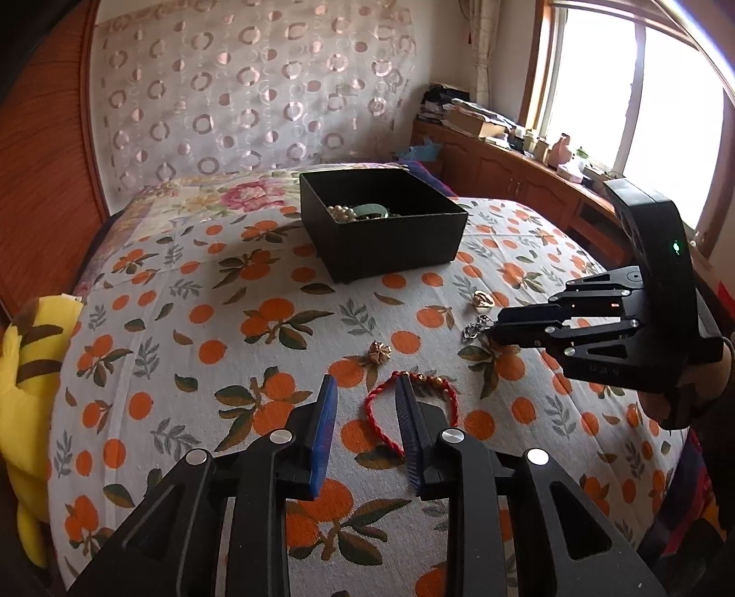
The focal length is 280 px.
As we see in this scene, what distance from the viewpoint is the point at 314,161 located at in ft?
6.218

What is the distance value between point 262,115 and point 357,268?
1.953 meters

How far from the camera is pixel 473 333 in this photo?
0.678 ft

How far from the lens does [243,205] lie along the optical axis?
91.7cm

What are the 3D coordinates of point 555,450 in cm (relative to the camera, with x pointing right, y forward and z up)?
(12.5, 14.1, -9.2)

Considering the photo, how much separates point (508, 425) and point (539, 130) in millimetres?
2202

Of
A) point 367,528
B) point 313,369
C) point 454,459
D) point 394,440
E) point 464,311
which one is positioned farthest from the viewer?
point 464,311

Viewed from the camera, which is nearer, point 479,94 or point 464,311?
point 464,311

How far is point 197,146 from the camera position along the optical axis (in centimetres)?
143.1

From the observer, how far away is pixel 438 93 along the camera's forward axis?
5.304ft

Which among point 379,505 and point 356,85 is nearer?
point 379,505

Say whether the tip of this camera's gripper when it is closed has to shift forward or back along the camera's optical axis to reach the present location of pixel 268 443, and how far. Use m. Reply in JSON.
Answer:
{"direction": "back", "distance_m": 0.060}

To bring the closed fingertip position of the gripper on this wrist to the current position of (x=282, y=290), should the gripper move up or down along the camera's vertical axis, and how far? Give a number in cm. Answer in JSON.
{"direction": "up", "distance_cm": 5.3}

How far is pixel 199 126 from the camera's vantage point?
4.386 feet

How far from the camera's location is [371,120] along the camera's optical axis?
69.60 inches

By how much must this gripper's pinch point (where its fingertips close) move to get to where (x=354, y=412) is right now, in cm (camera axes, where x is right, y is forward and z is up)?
(-0.7, 2.5, -2.3)

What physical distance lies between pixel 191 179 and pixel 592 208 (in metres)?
1.882

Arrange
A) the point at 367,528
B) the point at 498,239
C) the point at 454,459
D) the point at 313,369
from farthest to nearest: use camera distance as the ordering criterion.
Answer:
the point at 498,239 > the point at 313,369 > the point at 367,528 > the point at 454,459

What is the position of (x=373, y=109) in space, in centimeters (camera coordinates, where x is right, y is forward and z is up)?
(4.9, 170.9, 151.9)

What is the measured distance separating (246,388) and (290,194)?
99.7 cm

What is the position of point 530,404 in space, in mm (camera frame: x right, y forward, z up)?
(114, 166, -64)

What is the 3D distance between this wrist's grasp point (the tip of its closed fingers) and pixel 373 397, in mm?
37

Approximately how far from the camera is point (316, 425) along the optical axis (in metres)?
0.082

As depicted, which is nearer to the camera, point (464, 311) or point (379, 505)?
point (379, 505)

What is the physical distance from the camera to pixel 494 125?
1.368m

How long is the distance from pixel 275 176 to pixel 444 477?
1.324m

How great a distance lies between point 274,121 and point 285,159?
0.323m
